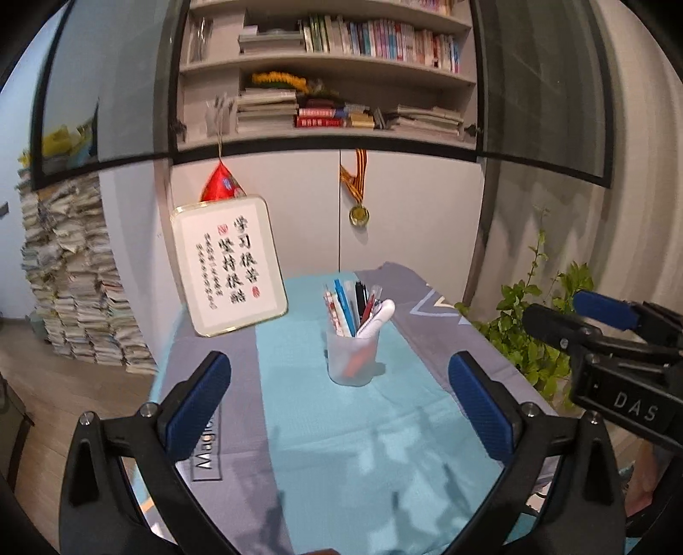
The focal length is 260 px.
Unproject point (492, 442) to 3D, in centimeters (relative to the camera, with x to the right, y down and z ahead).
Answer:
(5.1, 5.6, 6.5)

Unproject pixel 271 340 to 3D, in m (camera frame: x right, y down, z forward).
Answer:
(-0.122, 0.106, 0.431)

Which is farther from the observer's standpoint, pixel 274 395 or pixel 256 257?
pixel 256 257

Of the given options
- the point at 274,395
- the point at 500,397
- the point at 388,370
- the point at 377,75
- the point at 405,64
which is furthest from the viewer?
the point at 377,75

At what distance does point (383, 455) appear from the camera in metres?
0.25

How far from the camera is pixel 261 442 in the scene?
258 millimetres

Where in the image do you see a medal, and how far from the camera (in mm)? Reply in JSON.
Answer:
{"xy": [359, 214], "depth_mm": 766}

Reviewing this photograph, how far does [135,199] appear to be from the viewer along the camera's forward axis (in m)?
0.55

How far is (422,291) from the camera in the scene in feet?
1.91

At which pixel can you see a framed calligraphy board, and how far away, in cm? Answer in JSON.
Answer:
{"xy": [229, 265], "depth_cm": 44.5}

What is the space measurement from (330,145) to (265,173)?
0.668 feet

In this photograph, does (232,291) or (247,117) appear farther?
(247,117)

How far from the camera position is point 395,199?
782 millimetres

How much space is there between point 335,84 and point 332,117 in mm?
324

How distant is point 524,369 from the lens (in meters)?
0.57

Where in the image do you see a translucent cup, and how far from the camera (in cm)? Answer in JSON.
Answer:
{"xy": [352, 362], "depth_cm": 32.7}

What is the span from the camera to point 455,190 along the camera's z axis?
0.80 meters

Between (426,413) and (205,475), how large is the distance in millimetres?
283

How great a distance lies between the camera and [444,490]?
0.20 meters

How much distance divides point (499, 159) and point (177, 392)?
94.6cm
